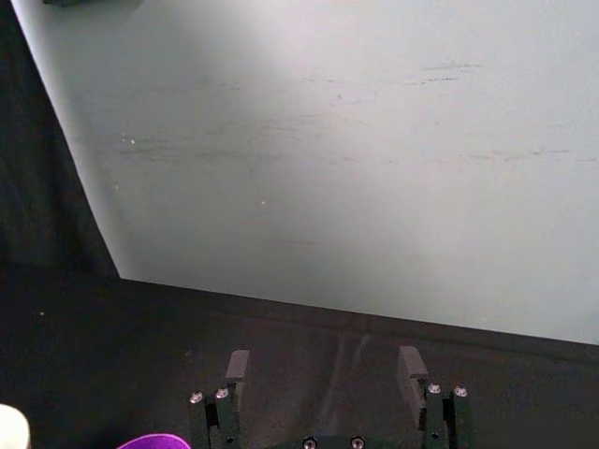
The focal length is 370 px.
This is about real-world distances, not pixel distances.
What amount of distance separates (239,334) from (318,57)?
1.588ft

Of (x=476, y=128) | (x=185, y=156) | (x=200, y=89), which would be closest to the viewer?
(x=476, y=128)

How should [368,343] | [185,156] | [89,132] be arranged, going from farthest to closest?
[89,132]
[185,156]
[368,343]

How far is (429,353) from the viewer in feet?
1.264

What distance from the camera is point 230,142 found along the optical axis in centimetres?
76.6

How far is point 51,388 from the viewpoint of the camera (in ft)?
1.273

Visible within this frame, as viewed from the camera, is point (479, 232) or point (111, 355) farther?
point (479, 232)

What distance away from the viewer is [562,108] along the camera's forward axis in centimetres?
55.4

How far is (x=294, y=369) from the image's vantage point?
38.7 cm

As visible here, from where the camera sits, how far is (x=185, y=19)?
2.308 ft

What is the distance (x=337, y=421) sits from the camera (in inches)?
12.85

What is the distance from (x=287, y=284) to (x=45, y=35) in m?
0.795

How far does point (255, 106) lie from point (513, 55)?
44.1 centimetres

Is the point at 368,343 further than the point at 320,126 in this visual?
No

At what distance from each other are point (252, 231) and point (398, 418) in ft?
1.853

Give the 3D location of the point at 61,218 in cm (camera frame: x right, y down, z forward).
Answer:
(-57.0, -1.6, 87.7)

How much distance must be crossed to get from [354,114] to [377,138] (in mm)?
61

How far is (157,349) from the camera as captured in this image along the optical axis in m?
0.429

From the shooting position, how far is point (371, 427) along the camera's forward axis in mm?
319

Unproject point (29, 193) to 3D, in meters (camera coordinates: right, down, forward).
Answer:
(-0.630, -0.075, 0.853)

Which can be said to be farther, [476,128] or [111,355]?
[476,128]

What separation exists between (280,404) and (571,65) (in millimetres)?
605

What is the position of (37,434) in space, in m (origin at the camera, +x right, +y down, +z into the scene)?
(-0.244, 0.196, 0.341)
